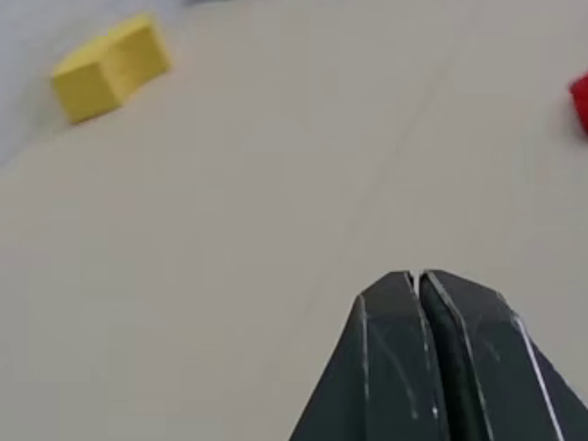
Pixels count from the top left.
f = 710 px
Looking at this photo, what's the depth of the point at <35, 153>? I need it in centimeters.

Around 72.5 centimeters.

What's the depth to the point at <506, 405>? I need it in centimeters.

6.5 centimeters from the camera.

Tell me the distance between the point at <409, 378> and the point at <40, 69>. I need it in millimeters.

Around 710 millimeters.

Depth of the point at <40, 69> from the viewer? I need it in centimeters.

71.0 centimeters from the camera.

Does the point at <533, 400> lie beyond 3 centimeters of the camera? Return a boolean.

True

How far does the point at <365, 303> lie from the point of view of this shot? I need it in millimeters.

Maybe 80 millimeters.

